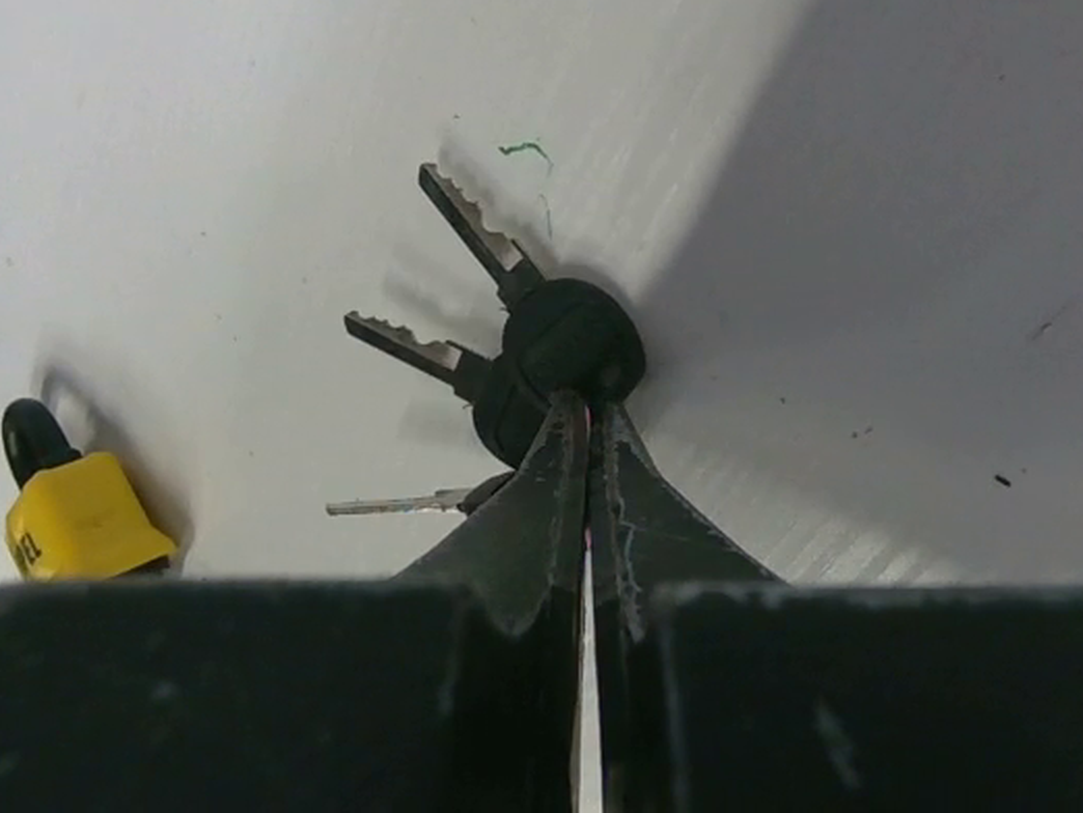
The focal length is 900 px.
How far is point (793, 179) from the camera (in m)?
0.134
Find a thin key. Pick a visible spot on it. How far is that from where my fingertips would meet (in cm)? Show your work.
Where the fingertips would meet: pixel (589, 419), depth ≈ 15.0 cm
Thin key: pixel (503, 258), depth ≈ 16.2 cm
Forward = object depth - fingertip depth = 16.2 - 15.0 = 1.2 cm
Right of the fingertips ≈ -1.6 cm
Down from the fingertips ≈ -2.8 cm
Total distance = √(forward² + right² + down²) = √(1.2² + (-1.6)² + (-2.8)²) = 3.4 cm
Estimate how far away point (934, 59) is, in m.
0.120
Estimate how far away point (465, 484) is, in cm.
18.4
